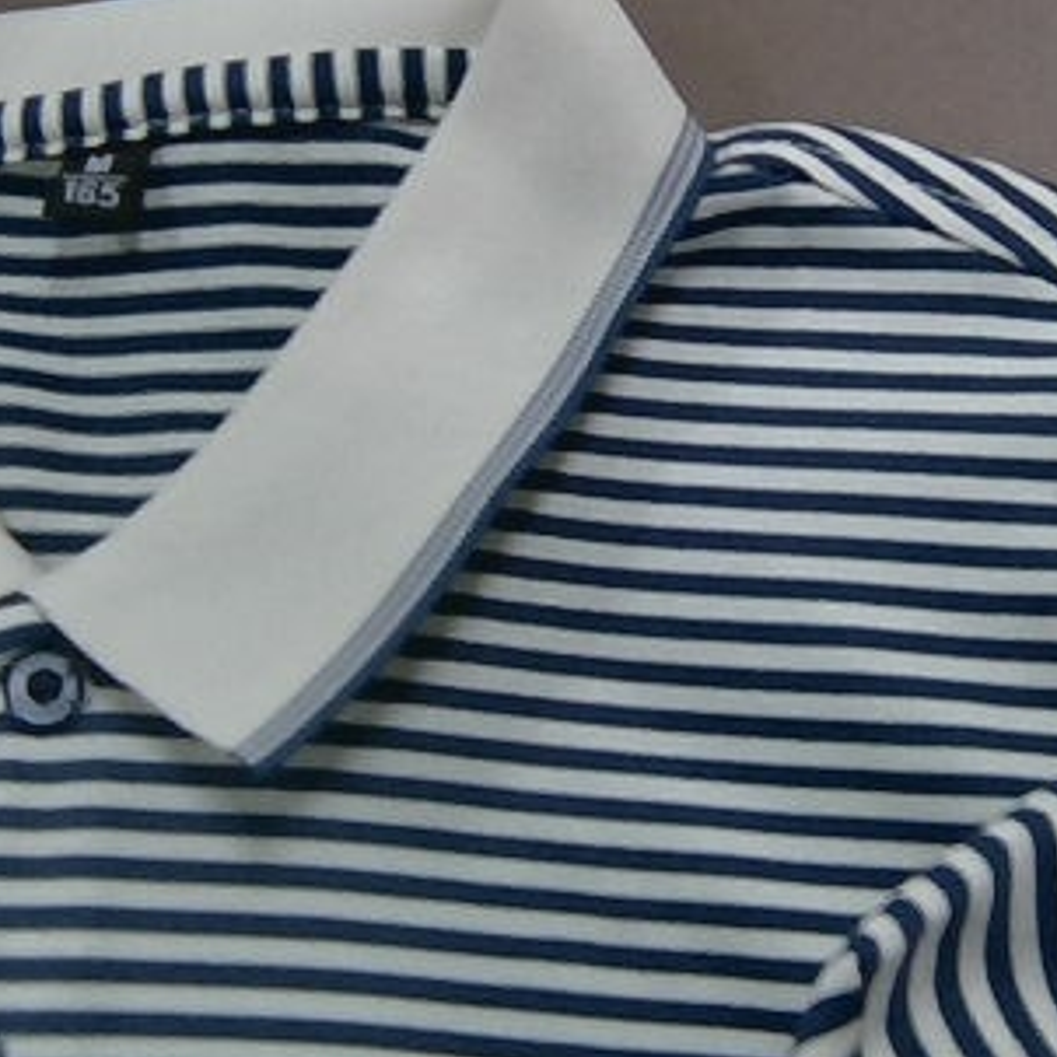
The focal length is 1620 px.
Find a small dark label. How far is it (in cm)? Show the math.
Pixel: (96, 190)
Edge pixels: (50, 183), (141, 183)
Span in the image = 141 - 50 = 91 px
Real span ≈ 1.4 cm
Distance = focal length * real span / span in the image = 1620 * 1.4 / 91 = 24.9 cm
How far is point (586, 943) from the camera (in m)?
0.208
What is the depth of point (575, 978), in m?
0.206
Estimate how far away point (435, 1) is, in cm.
25.0
